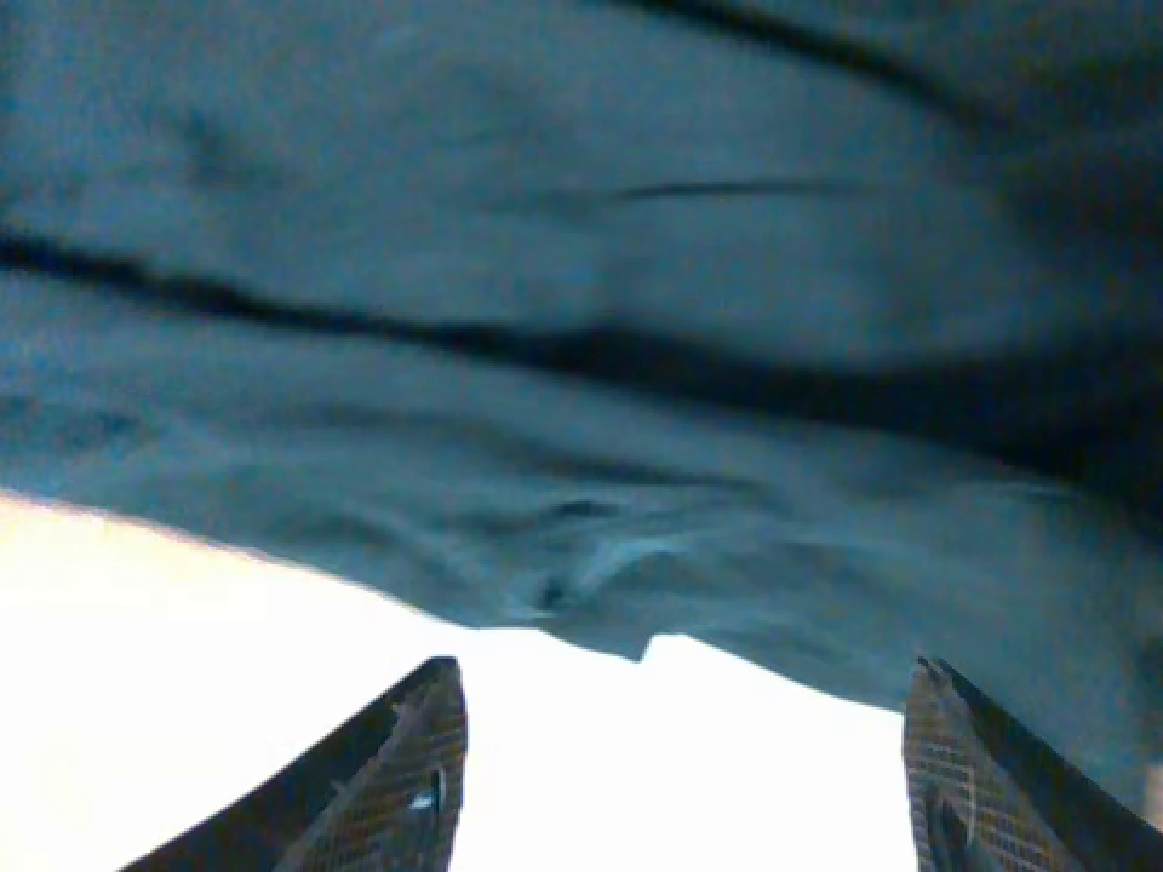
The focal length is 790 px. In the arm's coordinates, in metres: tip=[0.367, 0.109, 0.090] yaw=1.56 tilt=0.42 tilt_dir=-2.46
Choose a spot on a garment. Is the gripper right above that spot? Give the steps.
Garment: at (759, 325)
Where the gripper would land: (801, 535)
Gap right in the picture ≈ -0.011 m
Gap up in the picture ≈ 0.050 m
Picture right, in the arm's axes = (cos(yaw), sin(yaw)) = (cos(1.56), sin(1.56)) = (0.011, 1.000)
Picture up, in the arm's axes = (-sin(yaw), cos(yaw)) = (-1.000, 0.011)
Move = gap right × picture right + gap up × picture up = -0.011 × (0.011, 1.000) + 0.050 × (-1.000, 0.011) = (-0.050, -0.010) m
New position = tip + move = (0.367, 0.109) + (-0.050, -0.010) = (0.317, 0.099) m
Distance to move = √((-0.050)² + (-0.010)²) = 0.051 m
Lined up (within 0.02 m)? 0.051 ≥ 0.02, so no
